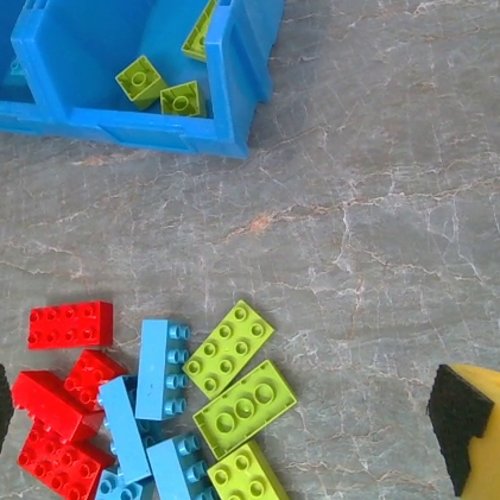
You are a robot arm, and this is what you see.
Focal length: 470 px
Input: Approaching the yellow-green lego near [242, 333] to sweep it apart from the blue brick near [163, 381]: come at it from the right or left, in camera terms?
Output: Left.
Input: In this photo, which edge of the blue brick near [163, 381] faces toward the yellow-green lego near [242, 333]: left or right?
Output: Right.
Input: After turning the picture upside down, would the blue brick near [163, 381] end up nearer the bottom edge than the green brick near [139, 81]?
Output: No.
